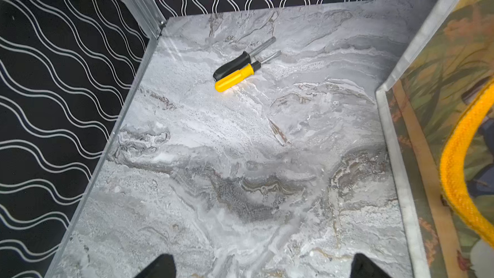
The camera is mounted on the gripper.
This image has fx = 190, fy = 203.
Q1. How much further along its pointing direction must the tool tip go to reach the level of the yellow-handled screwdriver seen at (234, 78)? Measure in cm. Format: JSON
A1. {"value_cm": 29.7}

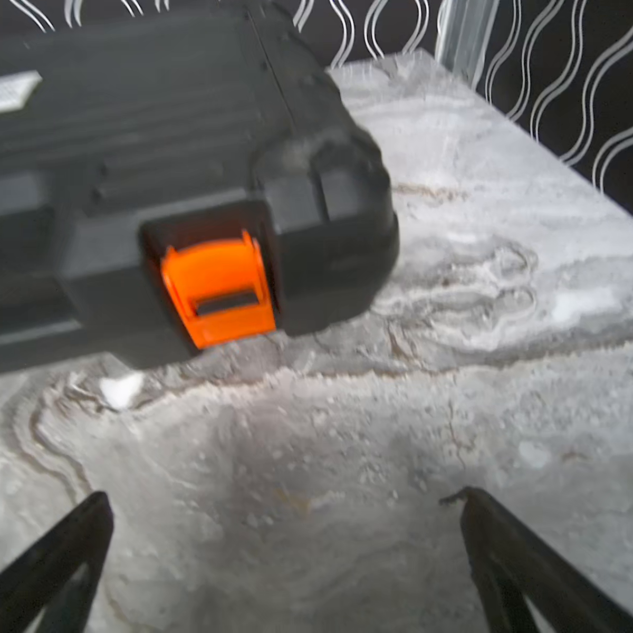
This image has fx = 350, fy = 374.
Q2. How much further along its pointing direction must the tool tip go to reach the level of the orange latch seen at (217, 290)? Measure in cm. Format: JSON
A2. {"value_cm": 6.4}

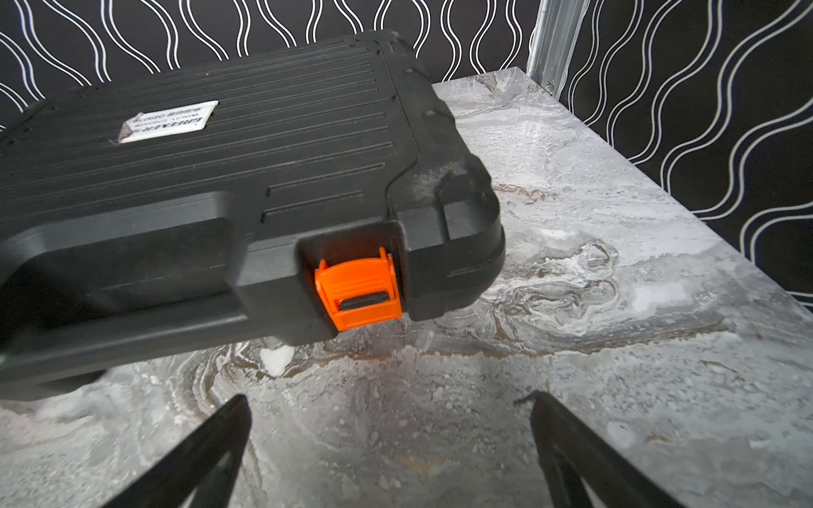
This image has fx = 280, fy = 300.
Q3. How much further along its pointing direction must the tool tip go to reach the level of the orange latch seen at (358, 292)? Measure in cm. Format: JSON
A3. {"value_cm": 5.1}

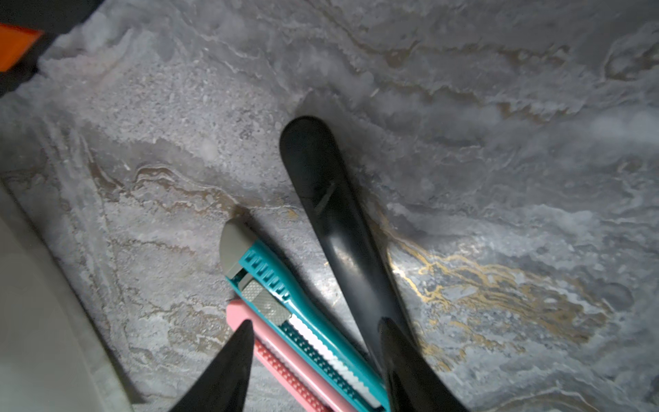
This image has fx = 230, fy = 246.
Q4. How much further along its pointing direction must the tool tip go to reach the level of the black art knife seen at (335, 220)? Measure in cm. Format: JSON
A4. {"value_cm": 3.8}

